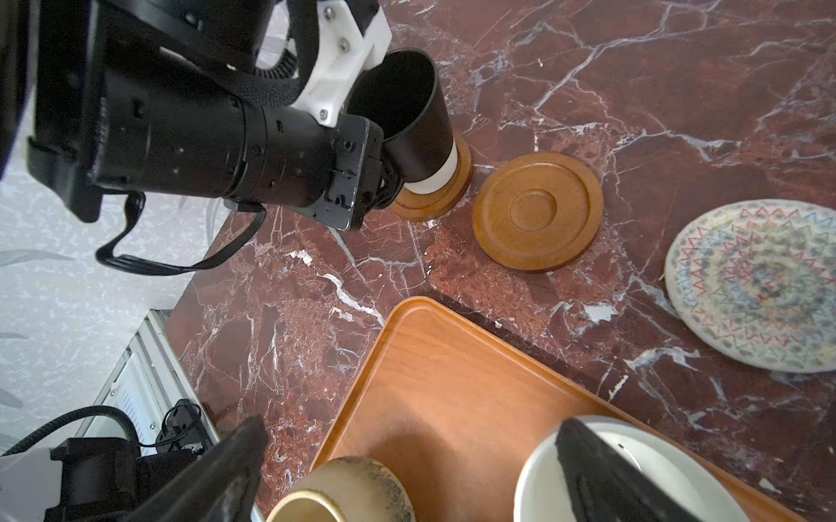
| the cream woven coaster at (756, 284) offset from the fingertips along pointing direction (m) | 0.101 |
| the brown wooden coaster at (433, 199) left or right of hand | right |
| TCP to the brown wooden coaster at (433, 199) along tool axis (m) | 0.252 |
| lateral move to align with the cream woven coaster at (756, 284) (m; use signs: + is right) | 0.229 |
